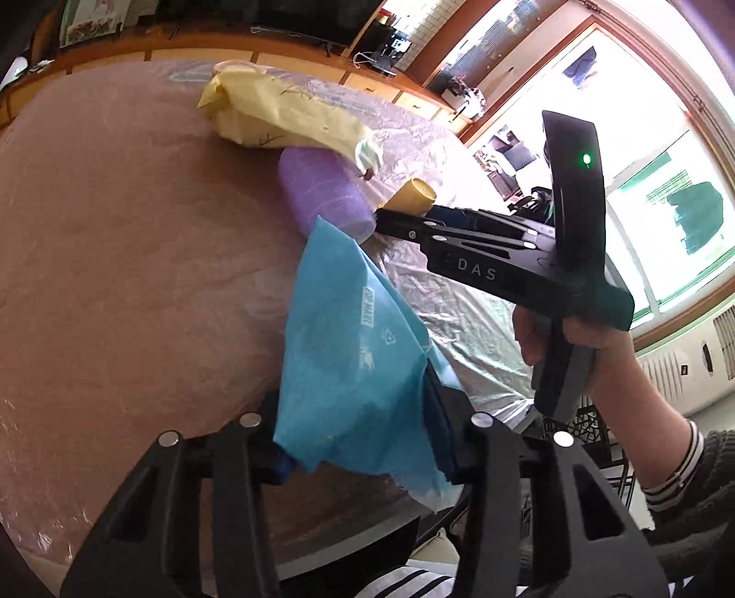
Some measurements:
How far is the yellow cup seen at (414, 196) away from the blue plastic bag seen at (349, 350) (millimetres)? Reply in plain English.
Straight-line distance, the yellow cup seen at (414, 196) to the blue plastic bag seen at (349, 350): 136 millimetres.

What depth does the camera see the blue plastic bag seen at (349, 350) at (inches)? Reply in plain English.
The blue plastic bag seen at (349, 350) has a depth from the camera of 3.4 inches.

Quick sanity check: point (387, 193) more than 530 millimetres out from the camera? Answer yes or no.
no

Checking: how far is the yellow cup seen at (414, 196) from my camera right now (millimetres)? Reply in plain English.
The z-distance from the camera to the yellow cup seen at (414, 196) is 183 millimetres.

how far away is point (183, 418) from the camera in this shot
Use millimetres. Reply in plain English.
The z-distance from the camera to point (183, 418) is 99 millimetres.

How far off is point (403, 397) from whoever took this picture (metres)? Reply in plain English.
The z-distance from the camera to point (403, 397) is 0.095 metres.

